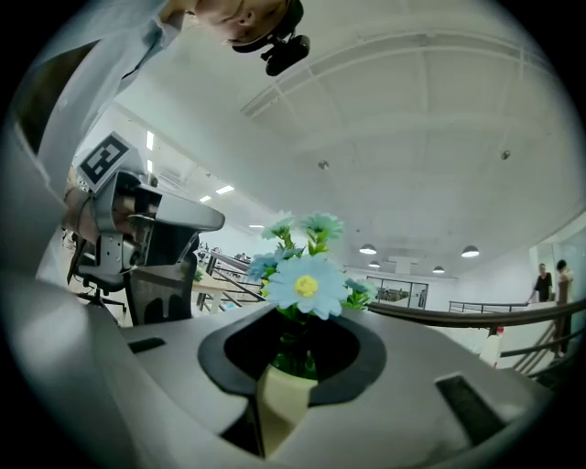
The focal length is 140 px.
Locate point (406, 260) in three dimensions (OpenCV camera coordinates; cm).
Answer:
(463.5, 121.5, 475.5)

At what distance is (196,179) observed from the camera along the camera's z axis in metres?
4.74

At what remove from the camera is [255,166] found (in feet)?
7.84

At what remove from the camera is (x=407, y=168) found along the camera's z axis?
224.0 cm

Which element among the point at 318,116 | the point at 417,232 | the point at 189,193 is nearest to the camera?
the point at 318,116

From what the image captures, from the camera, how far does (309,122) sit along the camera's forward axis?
81.68 inches

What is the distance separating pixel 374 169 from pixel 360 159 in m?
0.43

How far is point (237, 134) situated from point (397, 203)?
4.14 metres

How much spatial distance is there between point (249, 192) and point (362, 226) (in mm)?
4285

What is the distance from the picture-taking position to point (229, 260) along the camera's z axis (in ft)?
5.16

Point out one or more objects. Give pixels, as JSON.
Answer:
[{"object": "cream pot", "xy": [279, 398]}, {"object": "blue bloom", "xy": [306, 283]}]

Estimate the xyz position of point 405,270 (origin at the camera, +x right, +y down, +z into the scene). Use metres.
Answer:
(4.558, 1.621, 4.677)

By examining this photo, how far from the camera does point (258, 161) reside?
2.41 metres

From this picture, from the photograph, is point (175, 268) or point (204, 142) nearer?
point (175, 268)

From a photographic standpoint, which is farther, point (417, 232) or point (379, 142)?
point (417, 232)

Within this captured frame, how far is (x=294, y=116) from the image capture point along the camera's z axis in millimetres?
2017

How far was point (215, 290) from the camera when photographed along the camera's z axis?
3.476ft

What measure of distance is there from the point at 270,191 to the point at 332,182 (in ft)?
5.56
